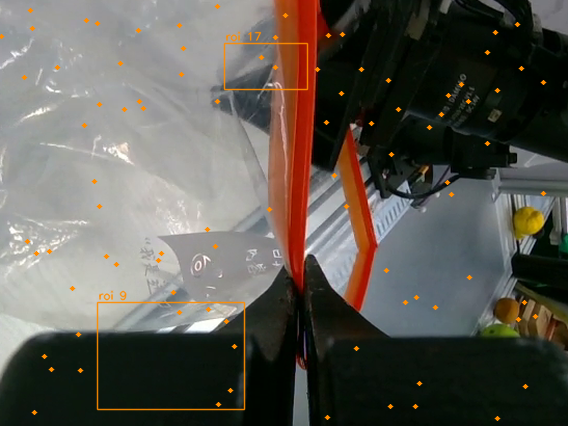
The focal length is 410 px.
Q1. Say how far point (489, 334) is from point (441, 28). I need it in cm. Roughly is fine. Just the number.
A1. 84

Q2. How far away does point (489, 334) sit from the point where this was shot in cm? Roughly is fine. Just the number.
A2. 84

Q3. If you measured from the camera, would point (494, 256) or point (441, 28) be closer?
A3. point (441, 28)

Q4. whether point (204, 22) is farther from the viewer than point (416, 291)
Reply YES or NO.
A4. NO.

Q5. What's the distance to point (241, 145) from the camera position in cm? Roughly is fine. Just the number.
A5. 38

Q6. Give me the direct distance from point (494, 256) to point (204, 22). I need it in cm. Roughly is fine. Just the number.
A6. 78

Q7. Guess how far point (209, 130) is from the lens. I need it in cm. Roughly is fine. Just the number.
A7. 35

